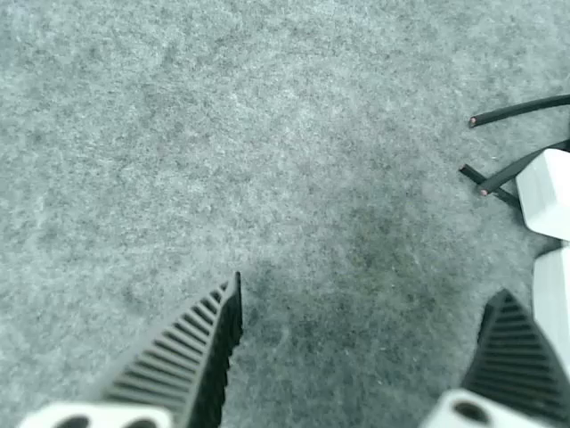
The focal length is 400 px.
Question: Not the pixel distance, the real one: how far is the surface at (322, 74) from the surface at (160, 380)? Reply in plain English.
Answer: The actual distance between the surface at (322, 74) and the surface at (160, 380) is close to 14.1 centimetres.

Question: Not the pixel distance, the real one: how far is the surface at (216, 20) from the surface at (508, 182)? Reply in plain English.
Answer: The actual distance between the surface at (216, 20) and the surface at (508, 182) is close to 14.7 centimetres.

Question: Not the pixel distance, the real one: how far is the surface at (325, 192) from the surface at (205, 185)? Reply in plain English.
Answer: The actual distance between the surface at (325, 192) and the surface at (205, 185) is close to 4.9 centimetres.

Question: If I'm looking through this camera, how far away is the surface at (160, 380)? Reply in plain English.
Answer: The camera depth at the surface at (160, 380) is 8.3 centimetres.

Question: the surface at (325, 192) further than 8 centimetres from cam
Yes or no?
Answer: Yes

